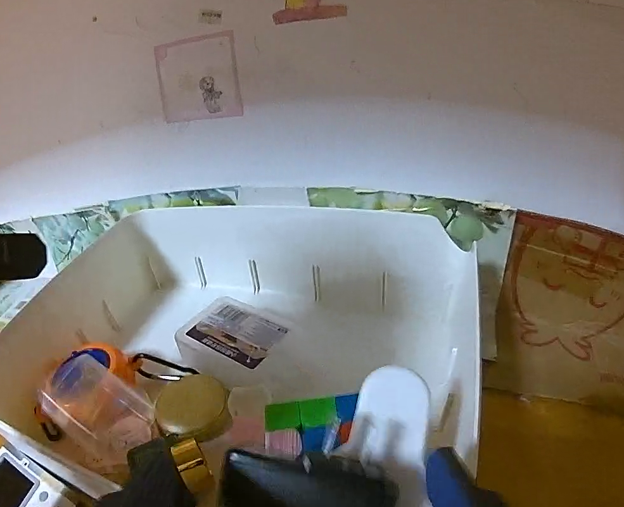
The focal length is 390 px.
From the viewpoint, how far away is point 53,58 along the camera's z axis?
0.291 meters

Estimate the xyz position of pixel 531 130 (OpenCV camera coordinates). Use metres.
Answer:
(0.145, -0.092, 0.227)

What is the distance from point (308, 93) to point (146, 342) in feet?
0.803

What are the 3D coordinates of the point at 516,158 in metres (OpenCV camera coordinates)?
(0.139, -0.073, 0.241)

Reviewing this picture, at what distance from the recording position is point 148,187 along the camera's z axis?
1.129 feet

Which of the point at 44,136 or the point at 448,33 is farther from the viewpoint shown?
the point at 44,136

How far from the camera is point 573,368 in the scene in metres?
0.246

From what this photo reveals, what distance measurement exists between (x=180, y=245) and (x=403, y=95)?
242mm

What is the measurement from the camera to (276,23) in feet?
0.795

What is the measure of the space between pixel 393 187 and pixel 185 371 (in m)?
0.202

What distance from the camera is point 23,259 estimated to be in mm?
123

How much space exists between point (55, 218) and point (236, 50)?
295mm

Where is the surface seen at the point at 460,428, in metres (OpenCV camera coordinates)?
(0.065, 0.072, 0.147)

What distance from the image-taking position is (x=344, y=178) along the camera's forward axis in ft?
0.951

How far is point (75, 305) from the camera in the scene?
0.291 meters

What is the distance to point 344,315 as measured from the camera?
322 millimetres

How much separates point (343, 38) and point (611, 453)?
33.0 centimetres

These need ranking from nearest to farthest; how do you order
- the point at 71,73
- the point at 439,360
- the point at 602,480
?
the point at 602,480 < the point at 439,360 < the point at 71,73

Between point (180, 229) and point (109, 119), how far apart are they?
0.424ft

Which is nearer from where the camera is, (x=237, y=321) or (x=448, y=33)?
(x=448, y=33)

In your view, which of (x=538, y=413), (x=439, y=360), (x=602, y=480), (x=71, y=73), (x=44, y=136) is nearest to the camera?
(x=602, y=480)

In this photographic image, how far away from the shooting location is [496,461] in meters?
0.195
